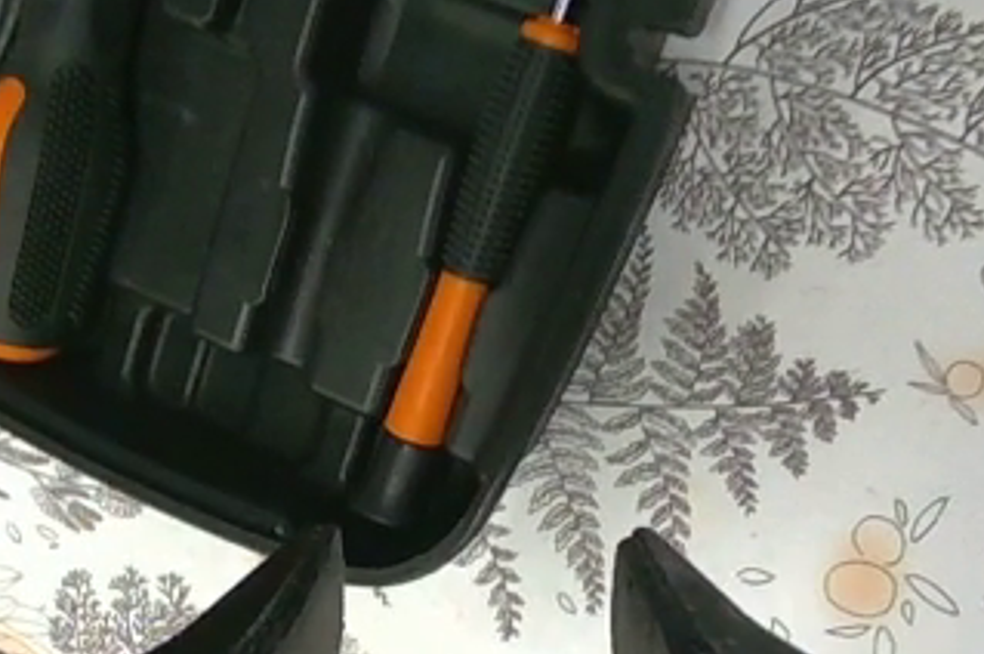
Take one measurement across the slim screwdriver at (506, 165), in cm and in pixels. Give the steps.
Real size ≈ 1.4 cm
Opposite edges: (470, 151), (545, 181)
Size in pixels = √((545 - 470)² + (181 - 151)²) = 81 px
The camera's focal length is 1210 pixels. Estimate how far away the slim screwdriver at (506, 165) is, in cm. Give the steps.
Depth = focal length · real size / size in pixels = 1210 · 1.4 / 81 = 20.9 cm
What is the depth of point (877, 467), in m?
0.22
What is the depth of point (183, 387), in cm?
25.6
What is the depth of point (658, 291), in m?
0.23
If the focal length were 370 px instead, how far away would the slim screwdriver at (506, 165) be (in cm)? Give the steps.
Depth = focal length · real size / size in pixels = 370 · 1.4 / 81 = 6.4 cm
